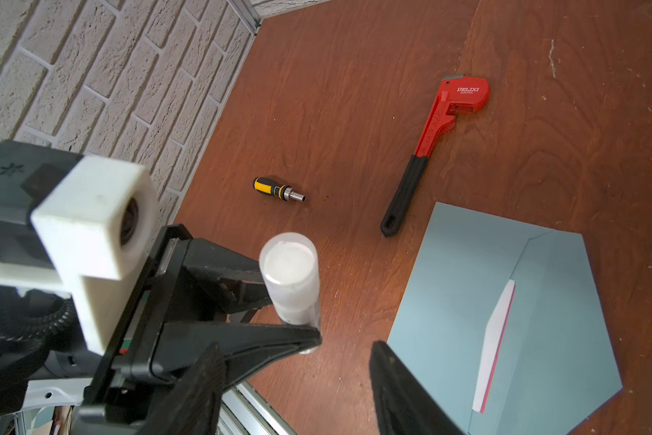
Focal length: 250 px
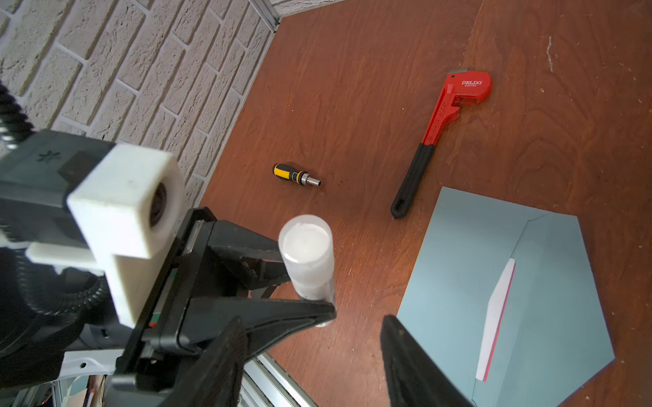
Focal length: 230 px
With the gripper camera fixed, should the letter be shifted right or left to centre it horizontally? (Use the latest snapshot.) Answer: left
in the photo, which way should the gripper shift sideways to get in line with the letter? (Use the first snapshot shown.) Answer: right
